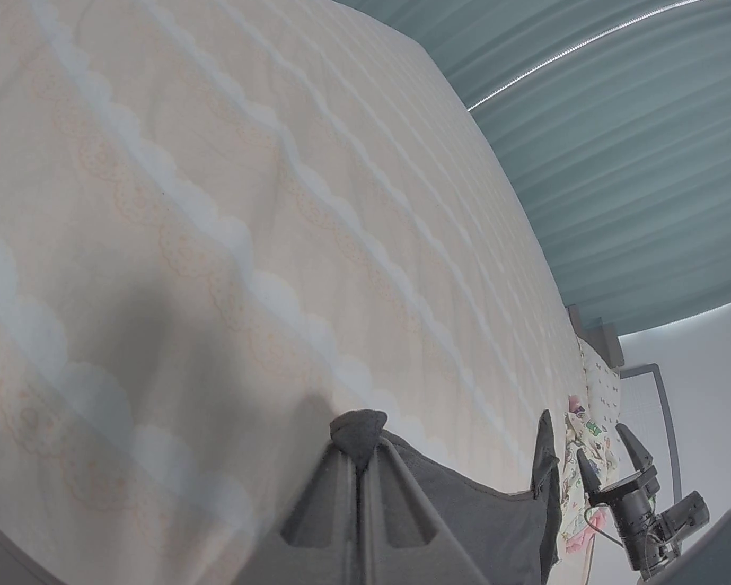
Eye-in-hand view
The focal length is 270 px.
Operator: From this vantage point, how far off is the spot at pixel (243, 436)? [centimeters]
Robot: 9.0cm
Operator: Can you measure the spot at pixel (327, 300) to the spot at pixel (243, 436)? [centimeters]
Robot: 7.5cm
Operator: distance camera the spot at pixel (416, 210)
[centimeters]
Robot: 24.5cm
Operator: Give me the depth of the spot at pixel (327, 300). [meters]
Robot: 0.139m
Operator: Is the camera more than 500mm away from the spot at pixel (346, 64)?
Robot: no
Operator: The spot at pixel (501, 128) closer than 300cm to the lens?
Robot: yes
